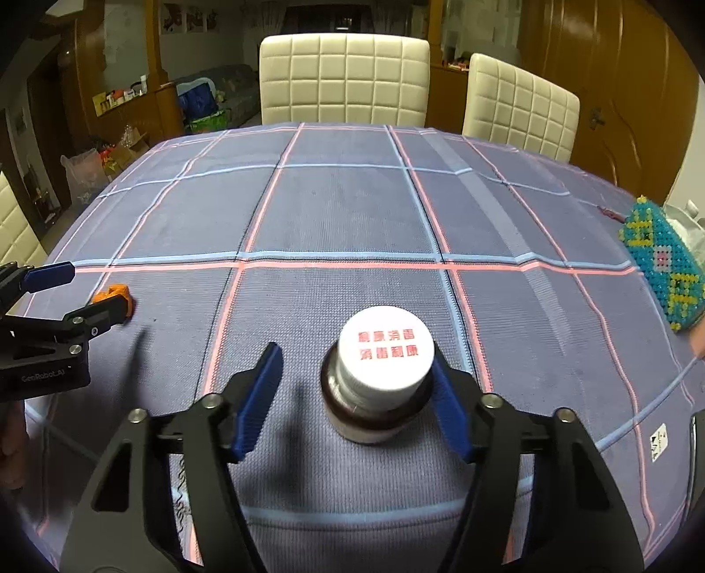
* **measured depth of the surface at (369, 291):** 184 millimetres
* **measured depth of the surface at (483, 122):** 532 millimetres
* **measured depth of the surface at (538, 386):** 135 millimetres
